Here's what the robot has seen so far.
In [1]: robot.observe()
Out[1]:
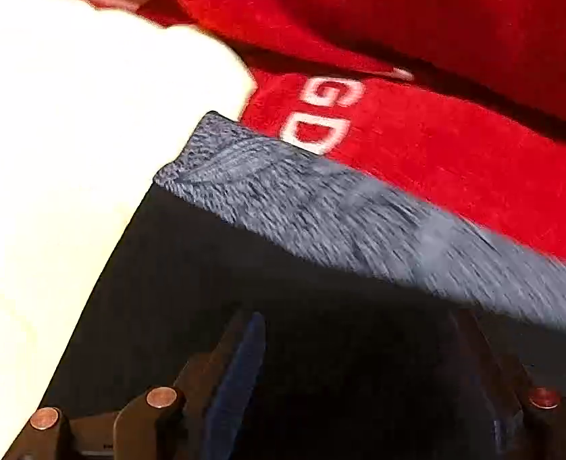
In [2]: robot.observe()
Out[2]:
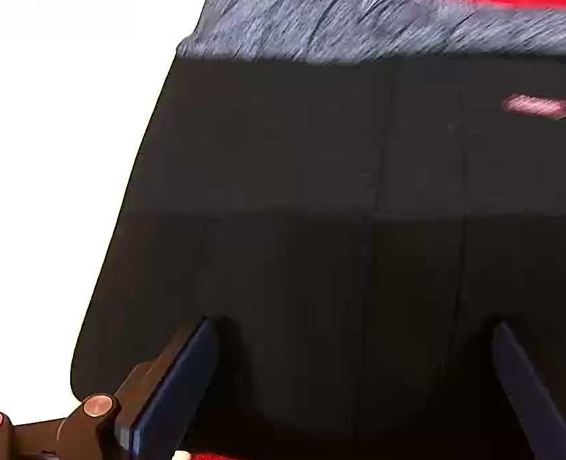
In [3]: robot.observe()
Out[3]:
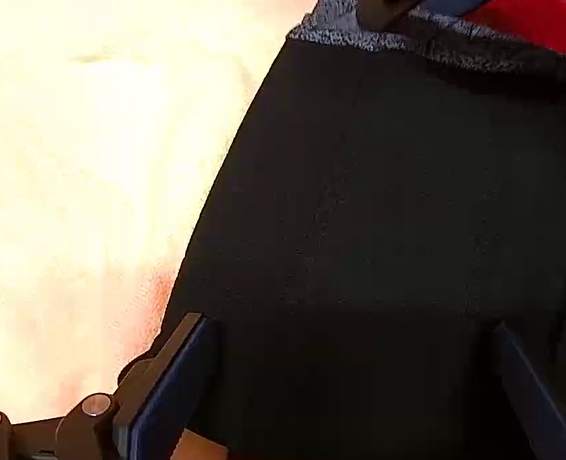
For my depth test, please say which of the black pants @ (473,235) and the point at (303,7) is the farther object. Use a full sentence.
Checking the black pants @ (473,235) against the point at (303,7), the farther from the camera turns out to be the point at (303,7).
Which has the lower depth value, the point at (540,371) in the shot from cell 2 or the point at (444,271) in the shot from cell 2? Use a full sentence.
Between the point at (540,371) in the shot from cell 2 and the point at (444,271) in the shot from cell 2, the one that comes first in depth is the point at (540,371) in the shot from cell 2.
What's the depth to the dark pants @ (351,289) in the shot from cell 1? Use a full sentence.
The camera is separated from the dark pants @ (351,289) in the shot from cell 1 by 15.8 centimeters.
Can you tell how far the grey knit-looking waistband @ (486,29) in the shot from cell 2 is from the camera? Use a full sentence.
Looking through the camera, the grey knit-looking waistband @ (486,29) in the shot from cell 2 is about 12.1 centimeters away.
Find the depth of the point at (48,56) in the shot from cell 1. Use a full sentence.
Measured from the camera, the point at (48,56) in the shot from cell 1 is 20.8 centimeters away.
